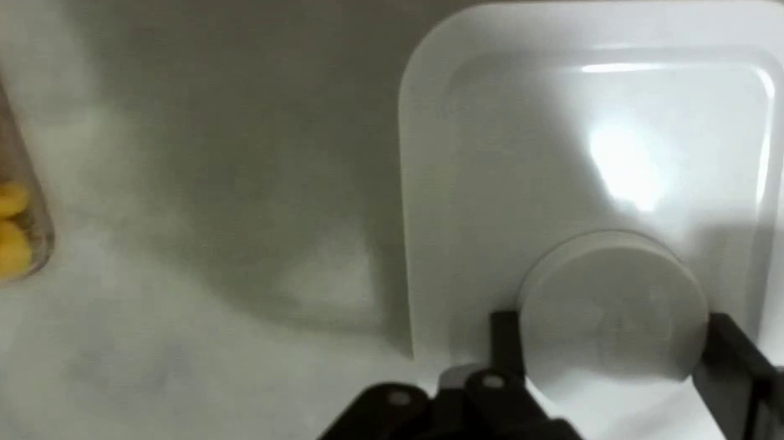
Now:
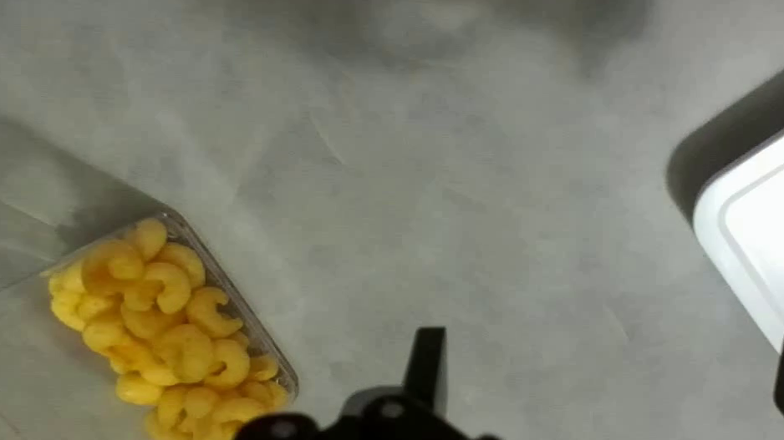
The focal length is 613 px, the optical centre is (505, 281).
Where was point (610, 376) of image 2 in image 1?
hidden
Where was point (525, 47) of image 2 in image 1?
out of view
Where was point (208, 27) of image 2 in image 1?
out of view
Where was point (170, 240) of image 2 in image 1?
out of view
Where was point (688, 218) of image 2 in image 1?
hidden
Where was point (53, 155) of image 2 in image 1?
out of view
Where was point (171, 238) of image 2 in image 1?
out of view
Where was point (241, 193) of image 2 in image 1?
out of view
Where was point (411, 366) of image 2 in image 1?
on the gripper
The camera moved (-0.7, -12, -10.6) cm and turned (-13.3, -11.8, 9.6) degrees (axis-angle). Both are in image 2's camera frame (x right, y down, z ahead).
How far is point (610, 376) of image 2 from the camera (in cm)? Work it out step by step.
In image 1: hidden, so can't triangulate
Estimated depth ≈ 37.4 cm
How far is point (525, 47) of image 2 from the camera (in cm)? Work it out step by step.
In image 1: out of view, so can't triangulate
Estimated depth ≈ 29.1 cm
